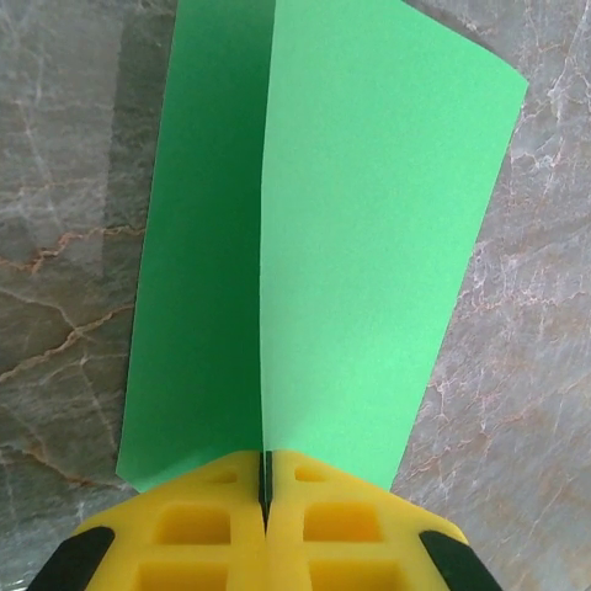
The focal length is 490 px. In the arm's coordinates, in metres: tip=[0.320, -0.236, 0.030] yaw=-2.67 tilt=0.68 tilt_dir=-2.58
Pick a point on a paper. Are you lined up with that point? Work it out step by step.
Paper: at (309, 317)
Going straight down, the gripper lands at: (231, 446)
Offset right in the image ≈ 0.022 m
Offset up in the image ≈ 0.023 m
Image right, in the arm's axes = (cos(yaw), sin(yaw)) = (cos(-2.67), sin(-2.67)) = (-0.891, -0.454)
Image up, in the arm's axes = (-sin(yaw), cos(yaw)) = (0.454, -0.891)
Move = offset right · image right + offset up · image up = 0.022 · (-0.891, -0.454) + 0.023 · (0.454, -0.891) = (-0.009, -0.030) m
Target = tip + move = (0.320, -0.236) + (-0.009, -0.030) = (0.311, -0.266) m
Length of the move = √((-0.009)² + (-0.030)²) = 0.031 m
Lined up (within 0.02 m)? 0.031 ≥ 0.02, so no
